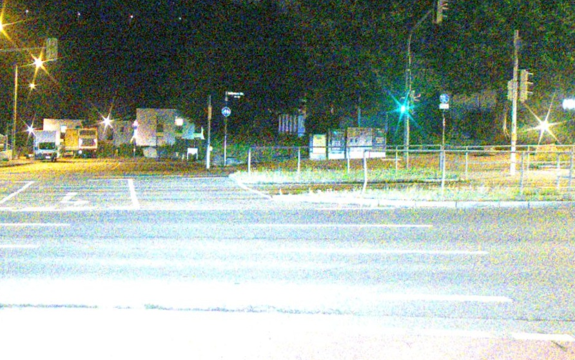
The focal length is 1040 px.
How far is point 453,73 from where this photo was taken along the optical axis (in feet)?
173

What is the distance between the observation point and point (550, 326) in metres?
9.11

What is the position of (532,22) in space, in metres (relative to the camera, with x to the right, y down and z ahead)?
(11.50, -7.08, 49.74)

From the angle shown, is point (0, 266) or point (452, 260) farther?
point (452, 260)

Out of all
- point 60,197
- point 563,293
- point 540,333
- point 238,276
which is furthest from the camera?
point 60,197

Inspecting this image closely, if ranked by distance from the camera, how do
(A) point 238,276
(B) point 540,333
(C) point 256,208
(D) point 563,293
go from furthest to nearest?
(C) point 256,208 > (A) point 238,276 > (D) point 563,293 > (B) point 540,333

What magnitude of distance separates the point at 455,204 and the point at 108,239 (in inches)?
321

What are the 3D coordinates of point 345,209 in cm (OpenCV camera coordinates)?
(110, 54, 2010)

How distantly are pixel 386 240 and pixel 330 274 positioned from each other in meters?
3.52

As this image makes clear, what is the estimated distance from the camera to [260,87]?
54.8 m

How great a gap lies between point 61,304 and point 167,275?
2.16m

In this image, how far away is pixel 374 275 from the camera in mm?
11769

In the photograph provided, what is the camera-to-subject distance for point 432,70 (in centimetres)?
6000

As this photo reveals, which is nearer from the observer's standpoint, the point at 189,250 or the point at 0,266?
the point at 0,266

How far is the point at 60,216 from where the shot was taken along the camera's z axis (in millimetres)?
18575

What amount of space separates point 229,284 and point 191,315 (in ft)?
5.80

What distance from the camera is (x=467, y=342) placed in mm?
8243

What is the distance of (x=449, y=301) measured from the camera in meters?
10.2

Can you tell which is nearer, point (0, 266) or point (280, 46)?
point (0, 266)

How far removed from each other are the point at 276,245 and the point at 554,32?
1499 inches

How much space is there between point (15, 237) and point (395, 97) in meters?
35.1

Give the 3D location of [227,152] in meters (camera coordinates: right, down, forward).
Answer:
(-3.34, -1.45, 57.89)

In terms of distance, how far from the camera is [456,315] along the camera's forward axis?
9560mm
